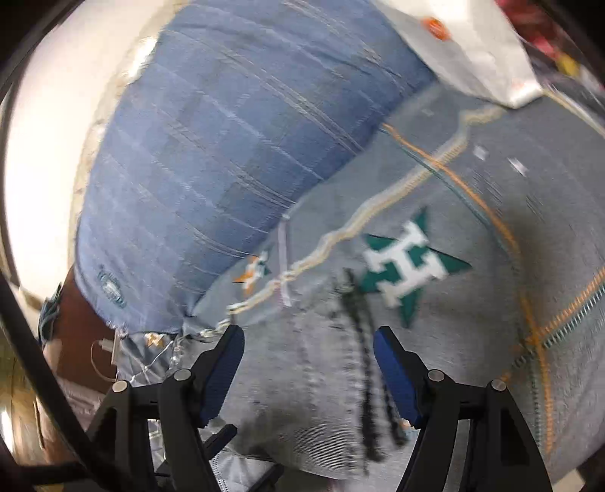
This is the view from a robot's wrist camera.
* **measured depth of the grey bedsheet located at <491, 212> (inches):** 5.3
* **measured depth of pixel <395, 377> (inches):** 3.3
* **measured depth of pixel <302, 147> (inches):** 12.3
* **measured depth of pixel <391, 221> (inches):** 8.1
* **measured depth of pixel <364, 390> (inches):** 6.5
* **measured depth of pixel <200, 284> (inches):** 19.1
